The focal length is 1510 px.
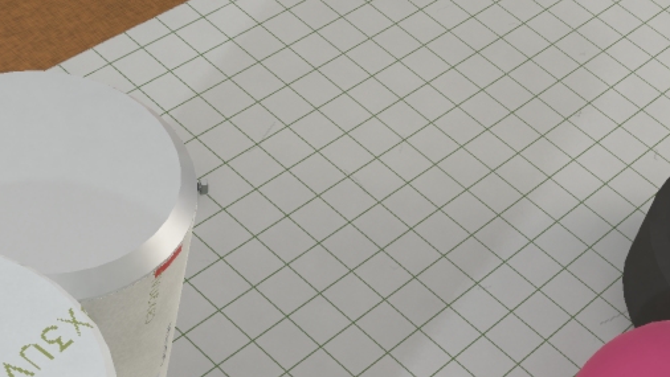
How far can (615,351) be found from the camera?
0.404 m

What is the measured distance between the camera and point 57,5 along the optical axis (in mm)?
1658

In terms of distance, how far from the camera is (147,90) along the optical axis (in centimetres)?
51.5

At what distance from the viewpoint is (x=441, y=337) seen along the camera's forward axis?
46.5 centimetres

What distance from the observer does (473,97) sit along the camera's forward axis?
0.543 metres

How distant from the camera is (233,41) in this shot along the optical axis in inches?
21.25

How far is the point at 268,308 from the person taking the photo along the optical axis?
460 mm

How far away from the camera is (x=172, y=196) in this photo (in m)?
0.319
